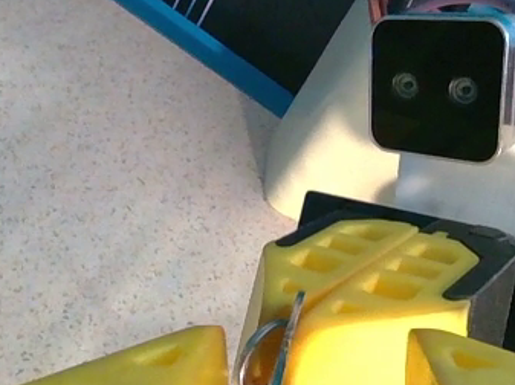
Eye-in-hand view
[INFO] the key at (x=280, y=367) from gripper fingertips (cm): 1
